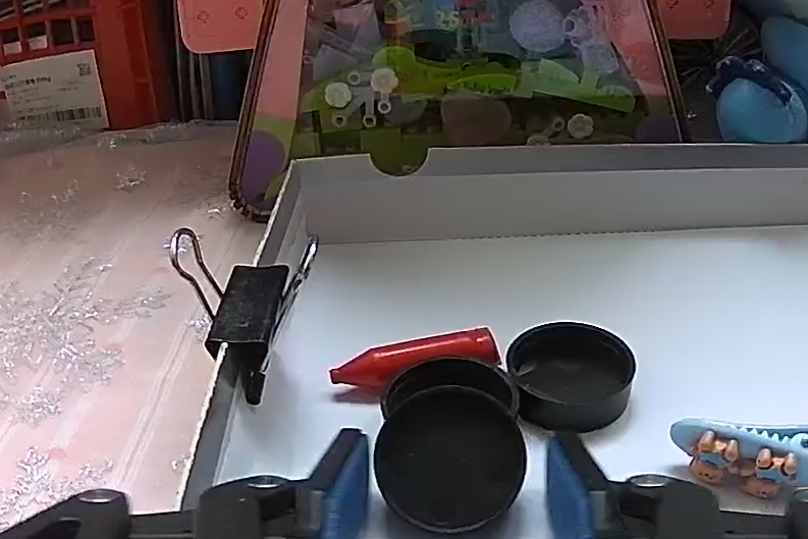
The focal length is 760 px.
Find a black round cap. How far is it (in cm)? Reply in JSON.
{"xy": [450, 459], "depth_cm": 16.4}
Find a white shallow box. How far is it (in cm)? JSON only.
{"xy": [672, 275], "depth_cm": 25.0}
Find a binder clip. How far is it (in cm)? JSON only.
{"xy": [250, 303], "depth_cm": 18.1}
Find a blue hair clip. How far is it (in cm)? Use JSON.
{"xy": [751, 445], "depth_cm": 16.2}
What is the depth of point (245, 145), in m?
0.28
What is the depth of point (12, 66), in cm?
34.1
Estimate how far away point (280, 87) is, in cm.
27.3
